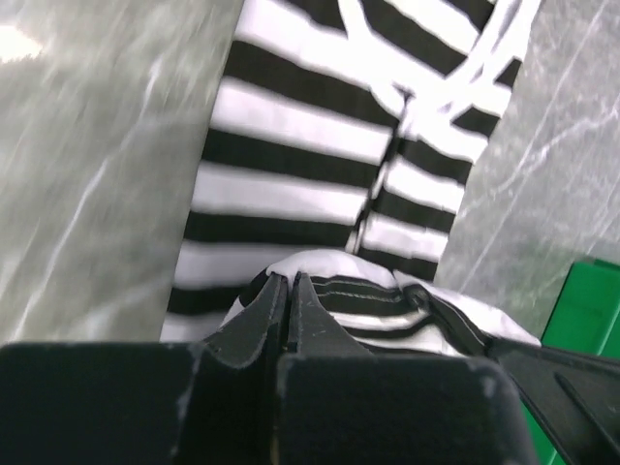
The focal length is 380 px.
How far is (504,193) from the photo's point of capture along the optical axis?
1.094 feet

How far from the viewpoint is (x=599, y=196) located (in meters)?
0.452

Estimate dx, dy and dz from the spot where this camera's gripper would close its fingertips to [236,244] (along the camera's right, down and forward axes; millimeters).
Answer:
(-32, -13, 53)

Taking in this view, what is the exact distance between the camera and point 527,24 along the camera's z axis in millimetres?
264

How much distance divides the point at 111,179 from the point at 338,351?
0.433 ft

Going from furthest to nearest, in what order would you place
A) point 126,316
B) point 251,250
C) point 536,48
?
1. point 536,48
2. point 251,250
3. point 126,316

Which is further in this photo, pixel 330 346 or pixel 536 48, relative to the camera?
pixel 536 48

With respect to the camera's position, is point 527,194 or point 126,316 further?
point 527,194

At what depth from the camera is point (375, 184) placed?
9.60 inches

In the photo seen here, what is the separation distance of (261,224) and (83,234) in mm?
84

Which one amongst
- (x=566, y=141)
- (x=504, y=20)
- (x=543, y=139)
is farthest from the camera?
(x=566, y=141)

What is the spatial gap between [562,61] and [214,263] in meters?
0.337

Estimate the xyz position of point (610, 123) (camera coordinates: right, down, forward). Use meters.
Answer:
(0.330, -0.122, 0.410)

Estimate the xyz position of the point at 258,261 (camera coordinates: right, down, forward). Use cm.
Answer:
(-2.8, 1.5, 21.3)

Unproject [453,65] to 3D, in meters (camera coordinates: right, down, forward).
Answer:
(0.097, -0.113, 0.251)

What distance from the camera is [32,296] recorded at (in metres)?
0.157

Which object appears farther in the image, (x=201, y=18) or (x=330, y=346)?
(x=201, y=18)

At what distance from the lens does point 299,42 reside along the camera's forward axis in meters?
0.188

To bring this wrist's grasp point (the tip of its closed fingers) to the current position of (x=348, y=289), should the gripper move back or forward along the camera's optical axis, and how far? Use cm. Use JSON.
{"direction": "forward", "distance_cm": 3.3}

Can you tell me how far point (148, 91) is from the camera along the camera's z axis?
6.23 inches

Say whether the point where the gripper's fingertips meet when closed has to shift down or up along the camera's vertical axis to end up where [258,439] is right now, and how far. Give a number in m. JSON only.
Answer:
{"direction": "down", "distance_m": 0.018}

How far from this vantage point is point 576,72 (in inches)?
13.41

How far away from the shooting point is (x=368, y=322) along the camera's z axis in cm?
18.9

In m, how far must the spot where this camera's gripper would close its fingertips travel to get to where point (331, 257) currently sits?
0.033

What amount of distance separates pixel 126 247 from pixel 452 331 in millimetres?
172

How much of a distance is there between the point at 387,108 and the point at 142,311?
17.8cm

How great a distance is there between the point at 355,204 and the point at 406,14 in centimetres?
11.4
